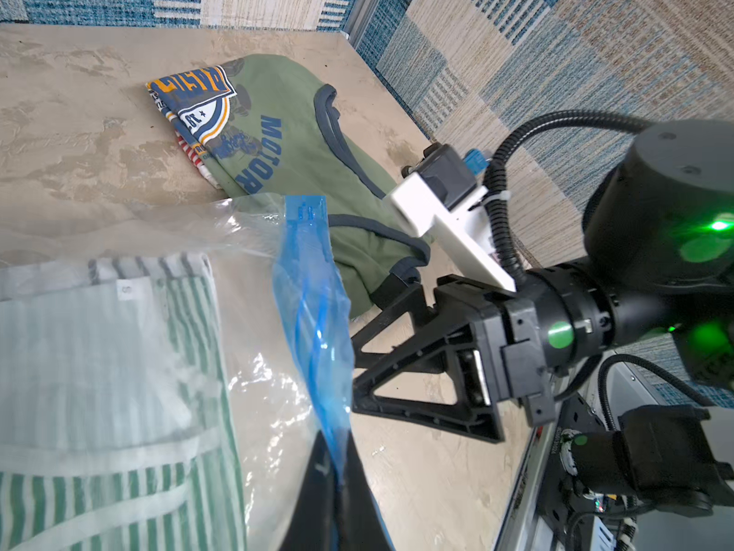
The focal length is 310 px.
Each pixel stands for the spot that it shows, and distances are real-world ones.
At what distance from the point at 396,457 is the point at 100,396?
254mm

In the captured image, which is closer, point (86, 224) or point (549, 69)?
point (86, 224)

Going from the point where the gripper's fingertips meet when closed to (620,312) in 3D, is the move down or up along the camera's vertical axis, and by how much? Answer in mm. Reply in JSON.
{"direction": "up", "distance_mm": 29}

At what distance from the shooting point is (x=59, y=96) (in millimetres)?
274

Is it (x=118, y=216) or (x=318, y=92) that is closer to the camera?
(x=118, y=216)

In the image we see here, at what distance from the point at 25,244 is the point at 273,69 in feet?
1.100

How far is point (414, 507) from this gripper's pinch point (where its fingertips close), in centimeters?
26.2

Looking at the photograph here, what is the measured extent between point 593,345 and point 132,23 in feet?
1.926

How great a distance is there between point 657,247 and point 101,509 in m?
0.321

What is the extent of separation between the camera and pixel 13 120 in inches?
9.59

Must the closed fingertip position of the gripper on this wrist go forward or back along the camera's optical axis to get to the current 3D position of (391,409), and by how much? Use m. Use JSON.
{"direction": "forward", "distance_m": 0.082}

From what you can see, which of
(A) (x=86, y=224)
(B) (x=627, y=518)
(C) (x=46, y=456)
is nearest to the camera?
(C) (x=46, y=456)

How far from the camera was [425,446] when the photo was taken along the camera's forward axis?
33.4 cm

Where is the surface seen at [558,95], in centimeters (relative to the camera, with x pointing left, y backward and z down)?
(-30.9, -52.9, -27.5)

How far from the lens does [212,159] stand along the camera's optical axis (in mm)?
310

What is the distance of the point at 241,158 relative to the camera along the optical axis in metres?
0.327

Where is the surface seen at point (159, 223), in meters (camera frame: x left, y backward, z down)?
(0.199, -0.273, -0.047)

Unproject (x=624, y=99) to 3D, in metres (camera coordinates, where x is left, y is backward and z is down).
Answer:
(-0.376, -0.490, -0.244)

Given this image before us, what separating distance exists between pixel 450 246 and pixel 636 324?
0.358 ft

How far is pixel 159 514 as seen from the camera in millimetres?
175

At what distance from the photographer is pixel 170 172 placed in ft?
0.998

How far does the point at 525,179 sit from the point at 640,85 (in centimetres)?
18.4

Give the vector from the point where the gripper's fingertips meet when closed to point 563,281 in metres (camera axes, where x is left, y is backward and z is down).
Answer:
(-0.121, -0.092, -0.045)

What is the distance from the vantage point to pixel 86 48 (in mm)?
311

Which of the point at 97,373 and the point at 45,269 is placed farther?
the point at 45,269

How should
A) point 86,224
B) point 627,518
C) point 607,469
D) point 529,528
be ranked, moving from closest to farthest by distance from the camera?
1. point 86,224
2. point 529,528
3. point 607,469
4. point 627,518

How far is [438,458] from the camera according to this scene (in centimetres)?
33.7
